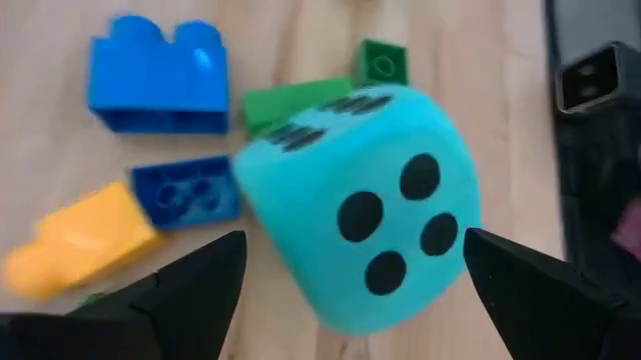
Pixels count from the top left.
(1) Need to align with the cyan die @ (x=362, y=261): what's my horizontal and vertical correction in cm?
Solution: Right by 0.4 cm, down by 1.3 cm
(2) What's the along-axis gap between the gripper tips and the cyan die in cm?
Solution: 0.7 cm
